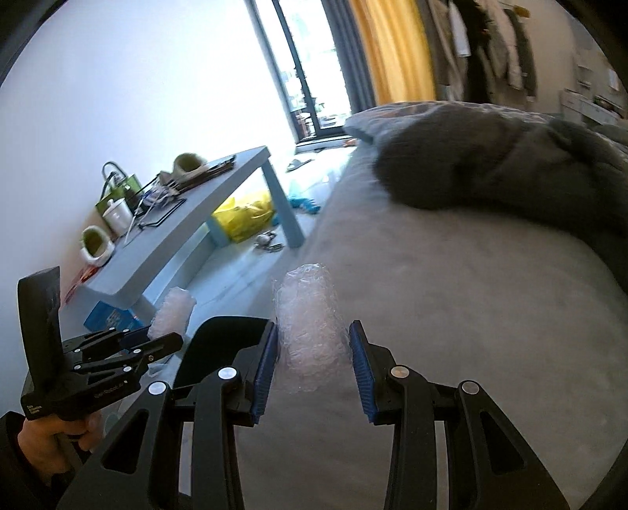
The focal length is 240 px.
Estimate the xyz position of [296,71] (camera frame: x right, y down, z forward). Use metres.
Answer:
(-0.159, -1.773, 1.674)

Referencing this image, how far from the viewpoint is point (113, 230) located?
586 millimetres

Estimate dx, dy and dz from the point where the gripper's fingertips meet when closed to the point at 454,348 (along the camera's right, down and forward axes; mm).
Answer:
(107, 28, 26)

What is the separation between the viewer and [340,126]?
203.0cm

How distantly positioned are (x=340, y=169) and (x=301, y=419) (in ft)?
5.419

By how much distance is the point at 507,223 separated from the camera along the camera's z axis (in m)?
0.247

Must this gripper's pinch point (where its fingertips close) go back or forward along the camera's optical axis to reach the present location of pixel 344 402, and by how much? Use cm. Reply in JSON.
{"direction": "forward", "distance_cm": 2.0}

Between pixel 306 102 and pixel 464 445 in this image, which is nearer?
pixel 464 445

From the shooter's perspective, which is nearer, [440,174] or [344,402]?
[344,402]

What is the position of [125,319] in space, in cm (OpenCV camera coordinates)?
(-65.5, 18.9, 63.5)

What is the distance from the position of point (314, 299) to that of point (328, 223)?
237mm

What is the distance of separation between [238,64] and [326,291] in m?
1.965

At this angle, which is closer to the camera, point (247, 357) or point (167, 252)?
point (247, 357)

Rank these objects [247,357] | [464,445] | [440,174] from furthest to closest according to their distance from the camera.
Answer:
[440,174], [247,357], [464,445]

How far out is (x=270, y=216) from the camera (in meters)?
1.249

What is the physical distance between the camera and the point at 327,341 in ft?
0.337

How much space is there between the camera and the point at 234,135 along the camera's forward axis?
1.371 metres

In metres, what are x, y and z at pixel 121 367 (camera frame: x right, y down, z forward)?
(-0.145, 0.077, 0.127)

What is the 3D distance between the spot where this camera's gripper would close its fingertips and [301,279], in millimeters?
30

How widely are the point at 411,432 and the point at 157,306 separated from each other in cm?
113.6

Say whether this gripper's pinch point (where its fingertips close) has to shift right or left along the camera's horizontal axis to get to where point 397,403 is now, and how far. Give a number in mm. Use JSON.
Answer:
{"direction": "right", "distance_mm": 25}

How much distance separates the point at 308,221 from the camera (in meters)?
1.187

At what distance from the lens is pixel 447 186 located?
258 millimetres

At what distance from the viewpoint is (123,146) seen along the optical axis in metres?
0.681

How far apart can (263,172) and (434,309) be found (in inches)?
32.22

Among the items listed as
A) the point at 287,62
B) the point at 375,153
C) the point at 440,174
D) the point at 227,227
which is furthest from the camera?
the point at 287,62

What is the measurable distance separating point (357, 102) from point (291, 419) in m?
1.957
